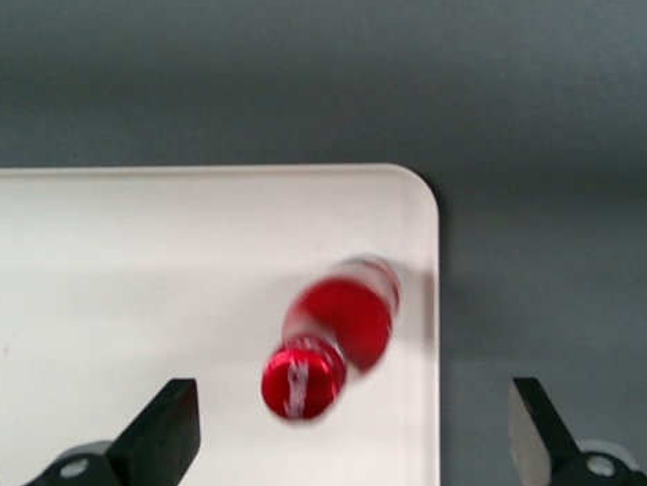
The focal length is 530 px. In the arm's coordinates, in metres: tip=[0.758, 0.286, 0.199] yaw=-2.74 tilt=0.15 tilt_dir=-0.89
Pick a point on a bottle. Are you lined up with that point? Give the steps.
Bottle: at (340, 318)
Going straight down, the gripper lands at: (368, 331)
Gap right in the image ≈ -0.012 m
Gap up in the image ≈ 0.006 m
Image right, in the arm's axes = (cos(yaw), sin(yaw)) = (cos(-2.74), sin(-2.74)) = (-0.920, -0.391)
Image up, in the arm's axes = (-sin(yaw), cos(yaw)) = (0.391, -0.920)
Move = gap right × image right + gap up × image up = -0.012 × (-0.920, -0.391) + 0.006 × (0.391, -0.920) = (0.013, -0.001) m
Target = tip + move = (0.758, 0.286) + (0.013, -0.001) = (0.771, 0.285) m
Length of the move = √(0.013² + (-0.001)²) = 0.013 m
Lined up (within 0.02 m)? 0.013 < 0.02, so yes
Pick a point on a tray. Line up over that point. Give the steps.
Tray: at (92, 287)
Going straight down, the gripper lands at: (368, 331)
Gap right in the image ≈ -0.204 m
Gap up in the image ≈ 0.003 m
Image right, in the arm's axes = (cos(yaw), sin(yaw)) = (cos(-2.74), sin(-2.74)) = (-0.920, -0.391)
Image up, in the arm's axes = (-sin(yaw), cos(yaw)) = (0.391, -0.920)
Move = gap right × image right + gap up × image up = -0.204 × (-0.920, -0.391) + 0.003 × (0.391, -0.920) = (0.189, 0.077) m
Target = tip + move = (0.758, 0.286) + (0.189, 0.077) = (0.947, 0.363) m
Length of the move = √(0.189² + 0.077²) = 0.204 m
Lined up before the move (within 0.02 m)? 0.204 ≥ 0.02, so no
